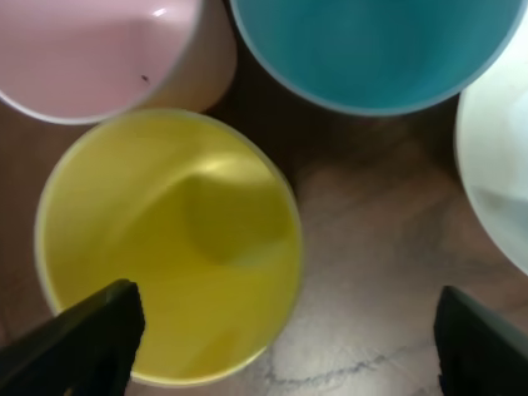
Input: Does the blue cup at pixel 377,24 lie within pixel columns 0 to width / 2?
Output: no
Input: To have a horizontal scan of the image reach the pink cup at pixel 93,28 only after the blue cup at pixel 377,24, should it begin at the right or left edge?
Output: right
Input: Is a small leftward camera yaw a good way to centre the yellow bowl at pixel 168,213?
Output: yes
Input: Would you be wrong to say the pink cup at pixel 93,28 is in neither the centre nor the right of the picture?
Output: no
